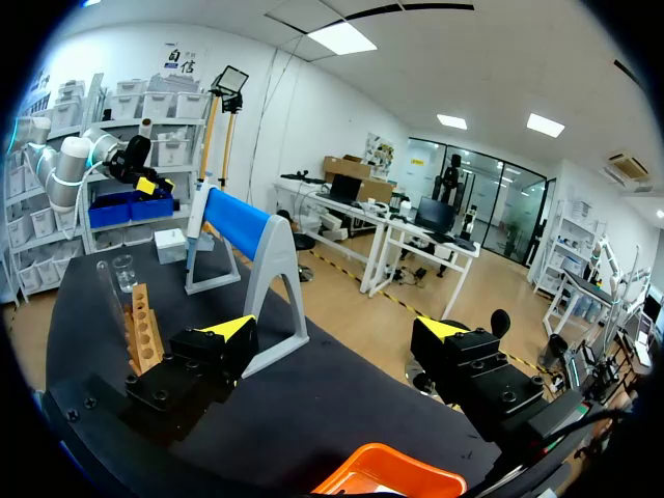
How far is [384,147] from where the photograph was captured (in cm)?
452.7

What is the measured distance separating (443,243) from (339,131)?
281.4 cm

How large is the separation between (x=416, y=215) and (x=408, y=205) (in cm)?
20.9

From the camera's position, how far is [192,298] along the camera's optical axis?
44.8cm

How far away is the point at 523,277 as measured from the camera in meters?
3.131

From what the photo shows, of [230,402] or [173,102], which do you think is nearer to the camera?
[230,402]

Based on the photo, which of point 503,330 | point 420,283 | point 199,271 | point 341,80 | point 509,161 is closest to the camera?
point 199,271

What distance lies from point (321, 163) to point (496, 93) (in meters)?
2.933

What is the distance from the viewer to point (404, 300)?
2.045 m

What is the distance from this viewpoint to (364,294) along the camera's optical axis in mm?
2051

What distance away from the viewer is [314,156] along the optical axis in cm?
321.8

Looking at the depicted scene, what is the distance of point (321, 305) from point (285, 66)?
293.1 centimetres

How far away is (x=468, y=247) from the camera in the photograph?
143.9 centimetres

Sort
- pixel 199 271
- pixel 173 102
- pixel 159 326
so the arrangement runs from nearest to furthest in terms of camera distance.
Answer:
pixel 159 326
pixel 199 271
pixel 173 102

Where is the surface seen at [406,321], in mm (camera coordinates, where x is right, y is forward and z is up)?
(597, 1732, -669)

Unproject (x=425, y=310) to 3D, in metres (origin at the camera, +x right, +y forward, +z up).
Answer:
(0.858, 1.913, -0.650)

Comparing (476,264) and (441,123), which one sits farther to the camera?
(441,123)

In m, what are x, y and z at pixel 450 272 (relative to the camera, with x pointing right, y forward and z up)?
(1.678, 2.895, -0.430)

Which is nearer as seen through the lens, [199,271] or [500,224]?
[199,271]

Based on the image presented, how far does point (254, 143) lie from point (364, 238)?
224.1cm

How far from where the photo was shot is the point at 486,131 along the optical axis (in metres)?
3.302

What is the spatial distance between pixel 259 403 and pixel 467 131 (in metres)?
5.419

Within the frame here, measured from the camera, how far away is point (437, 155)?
4.957m
